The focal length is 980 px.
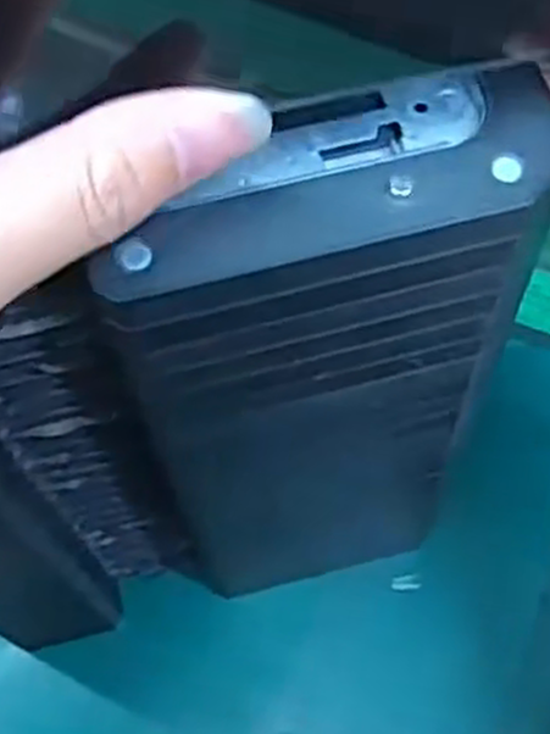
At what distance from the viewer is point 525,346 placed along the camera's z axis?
1.563 ft

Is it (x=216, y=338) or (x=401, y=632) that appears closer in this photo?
(x=216, y=338)

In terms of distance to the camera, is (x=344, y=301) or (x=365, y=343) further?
(x=365, y=343)

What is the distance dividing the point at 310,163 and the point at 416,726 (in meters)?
0.287

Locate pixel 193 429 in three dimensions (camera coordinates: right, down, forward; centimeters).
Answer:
(-2.1, 1.6, 25.9)

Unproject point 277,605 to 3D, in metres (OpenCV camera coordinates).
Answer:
(0.002, 0.105, 0.437)

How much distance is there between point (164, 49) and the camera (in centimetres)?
24.3

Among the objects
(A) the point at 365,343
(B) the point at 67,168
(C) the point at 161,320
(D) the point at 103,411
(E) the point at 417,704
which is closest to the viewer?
(B) the point at 67,168

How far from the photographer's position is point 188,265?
0.630ft

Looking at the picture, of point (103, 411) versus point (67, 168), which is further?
point (103, 411)

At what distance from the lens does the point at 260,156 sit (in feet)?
0.669

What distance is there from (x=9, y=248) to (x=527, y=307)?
36.5 centimetres

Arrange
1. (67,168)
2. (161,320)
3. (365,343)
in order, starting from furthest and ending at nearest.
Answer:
(365,343)
(161,320)
(67,168)

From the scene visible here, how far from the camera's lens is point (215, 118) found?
0.553ft

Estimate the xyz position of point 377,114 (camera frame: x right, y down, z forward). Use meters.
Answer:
(0.022, -0.055, 0.208)

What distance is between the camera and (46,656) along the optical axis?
1.402 feet

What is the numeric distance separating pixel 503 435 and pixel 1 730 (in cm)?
25.4

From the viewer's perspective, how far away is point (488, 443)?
45.7 centimetres

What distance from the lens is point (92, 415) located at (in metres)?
0.280

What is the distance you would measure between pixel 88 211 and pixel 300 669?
31.2 centimetres

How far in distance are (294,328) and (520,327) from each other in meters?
0.285

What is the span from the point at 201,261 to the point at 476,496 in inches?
11.36

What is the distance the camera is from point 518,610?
422 mm
